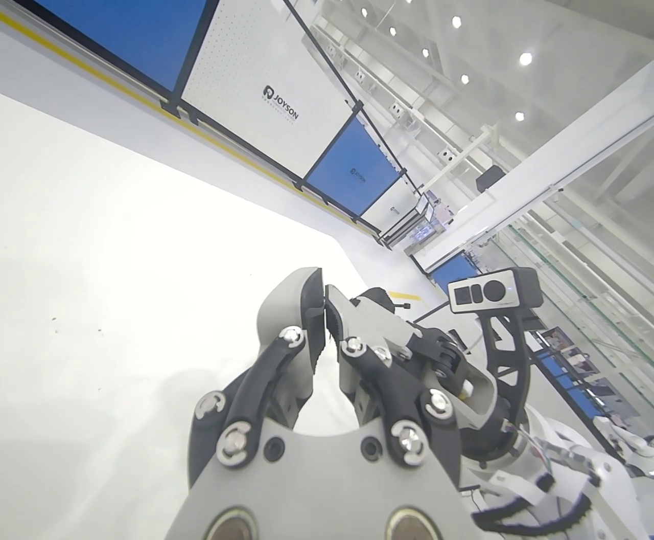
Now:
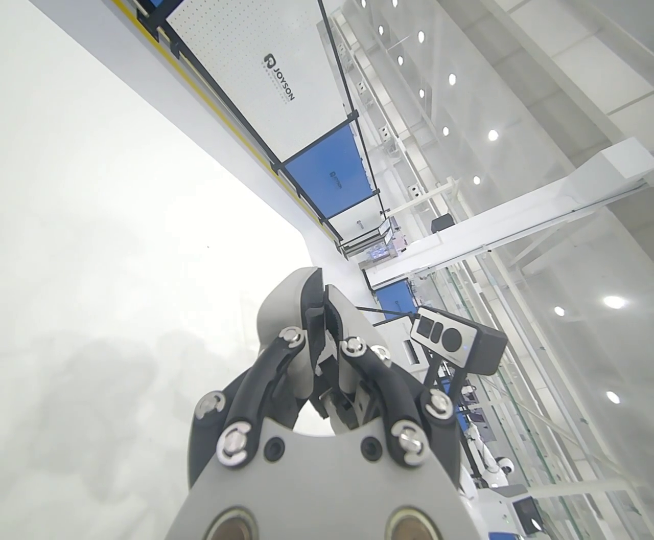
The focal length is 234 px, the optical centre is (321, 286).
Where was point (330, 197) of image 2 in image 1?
[357, 193]
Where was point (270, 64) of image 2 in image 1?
[269, 95]
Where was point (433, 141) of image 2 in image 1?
[453, 95]
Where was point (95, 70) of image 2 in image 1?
[125, 161]
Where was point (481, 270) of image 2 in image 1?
[556, 216]
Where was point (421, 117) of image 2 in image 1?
[432, 77]
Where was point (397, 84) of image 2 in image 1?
[396, 57]
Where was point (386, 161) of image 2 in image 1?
[406, 137]
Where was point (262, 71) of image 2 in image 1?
[264, 104]
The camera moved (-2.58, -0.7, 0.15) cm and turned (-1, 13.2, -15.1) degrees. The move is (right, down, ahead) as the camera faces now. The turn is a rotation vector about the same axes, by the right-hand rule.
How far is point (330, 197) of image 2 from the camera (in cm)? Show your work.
In image 1: (357, 193)
Lens distortion: small
Without the rotation = (357, 193) rotated by (1, -13.2, 15.1) degrees = (327, 196)
Disparity in x = 327 - 330 = -3 px, too small to triangulate
Depth ≈ 312.2 cm
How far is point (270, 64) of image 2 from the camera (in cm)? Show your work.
In image 1: (269, 95)
Lens distortion: small
Without the rotation = (269, 95) rotated by (1, -13.2, 15.1) degrees = (266, 62)
Disparity in x = 266 - 270 = -4 px, too small to triangulate
Depth ≈ 160.5 cm
